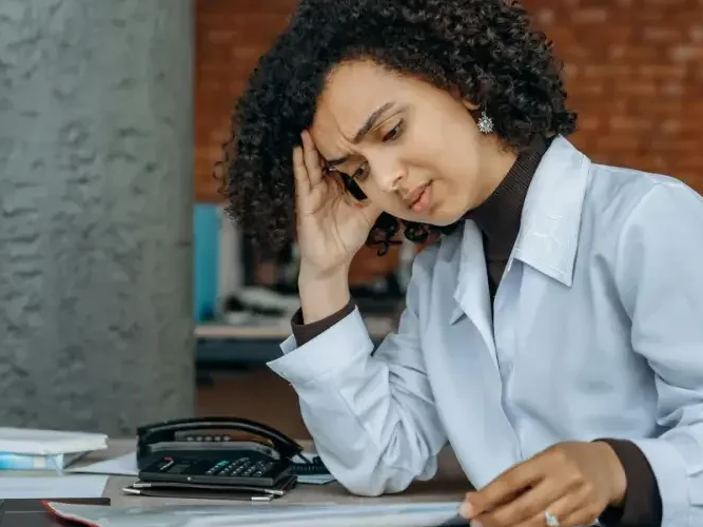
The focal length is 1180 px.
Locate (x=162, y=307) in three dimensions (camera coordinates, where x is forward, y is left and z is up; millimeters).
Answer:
(1849, 298, -69)

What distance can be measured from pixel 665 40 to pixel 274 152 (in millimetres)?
4691

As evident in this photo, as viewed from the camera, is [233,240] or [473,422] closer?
[473,422]

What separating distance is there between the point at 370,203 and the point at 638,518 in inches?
22.1

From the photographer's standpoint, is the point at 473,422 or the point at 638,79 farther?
the point at 638,79

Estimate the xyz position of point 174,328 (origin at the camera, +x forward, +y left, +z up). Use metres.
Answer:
(1.87, 0.28, -0.10)

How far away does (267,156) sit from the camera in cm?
151

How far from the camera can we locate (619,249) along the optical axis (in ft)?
3.85

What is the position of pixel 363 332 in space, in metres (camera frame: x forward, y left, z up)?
(1.38, -0.01, -0.08)

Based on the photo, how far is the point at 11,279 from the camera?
1.76 meters

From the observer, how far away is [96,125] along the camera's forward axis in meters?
1.77

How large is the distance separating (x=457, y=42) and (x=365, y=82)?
119 mm

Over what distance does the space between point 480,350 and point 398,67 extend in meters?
0.34

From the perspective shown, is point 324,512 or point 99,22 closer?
point 324,512

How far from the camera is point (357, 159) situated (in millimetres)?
1274

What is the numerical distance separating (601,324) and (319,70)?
41 centimetres

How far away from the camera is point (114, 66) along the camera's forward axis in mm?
1779

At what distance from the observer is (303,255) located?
56.6 inches

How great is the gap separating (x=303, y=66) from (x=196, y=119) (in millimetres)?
4424

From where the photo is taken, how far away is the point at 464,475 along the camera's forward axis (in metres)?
1.46

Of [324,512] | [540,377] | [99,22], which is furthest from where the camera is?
[99,22]

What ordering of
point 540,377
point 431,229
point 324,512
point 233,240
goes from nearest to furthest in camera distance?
point 324,512 → point 540,377 → point 431,229 → point 233,240

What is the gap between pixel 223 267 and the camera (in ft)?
14.8
